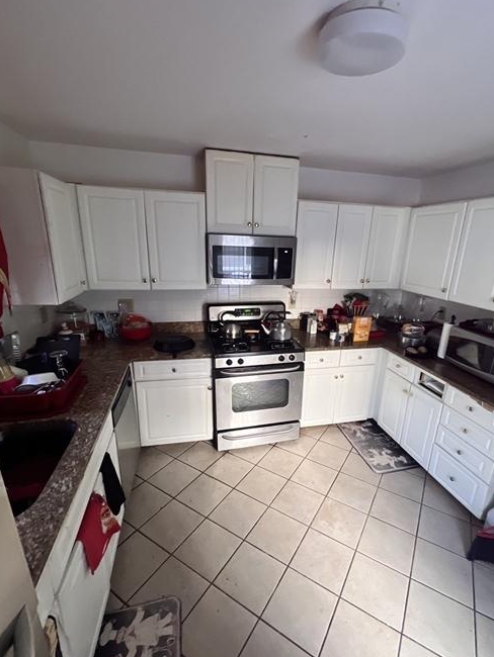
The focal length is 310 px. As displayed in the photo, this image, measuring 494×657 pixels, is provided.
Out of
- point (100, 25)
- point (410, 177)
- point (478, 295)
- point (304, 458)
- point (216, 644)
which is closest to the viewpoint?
point (100, 25)

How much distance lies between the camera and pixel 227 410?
8.17 ft

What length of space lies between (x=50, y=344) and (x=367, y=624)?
2280 millimetres

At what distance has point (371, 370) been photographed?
2798 mm

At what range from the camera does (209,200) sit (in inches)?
96.9

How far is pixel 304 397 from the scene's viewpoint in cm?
275

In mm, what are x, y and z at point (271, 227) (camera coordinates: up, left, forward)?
(812, -213, 2590)

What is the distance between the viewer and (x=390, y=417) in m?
2.70

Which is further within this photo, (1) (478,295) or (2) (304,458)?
(2) (304,458)

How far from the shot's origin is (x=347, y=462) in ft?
8.11

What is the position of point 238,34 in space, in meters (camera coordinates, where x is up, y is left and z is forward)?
(0.99, 0.02, 1.11)

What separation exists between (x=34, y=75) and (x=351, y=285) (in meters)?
2.49

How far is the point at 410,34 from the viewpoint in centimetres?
104

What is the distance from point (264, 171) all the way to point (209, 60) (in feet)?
4.12

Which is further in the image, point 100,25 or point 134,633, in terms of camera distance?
point 134,633

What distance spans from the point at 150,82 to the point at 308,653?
2625 mm

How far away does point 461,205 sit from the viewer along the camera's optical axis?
226 cm

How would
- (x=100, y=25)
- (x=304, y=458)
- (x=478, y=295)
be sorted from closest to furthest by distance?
(x=100, y=25), (x=478, y=295), (x=304, y=458)

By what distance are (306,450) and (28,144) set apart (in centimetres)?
321

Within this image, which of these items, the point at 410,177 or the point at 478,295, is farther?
the point at 410,177

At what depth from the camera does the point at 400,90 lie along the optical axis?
140 cm

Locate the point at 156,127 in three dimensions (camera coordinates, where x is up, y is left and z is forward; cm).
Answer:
(124, 56, 205)

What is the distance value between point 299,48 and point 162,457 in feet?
8.64
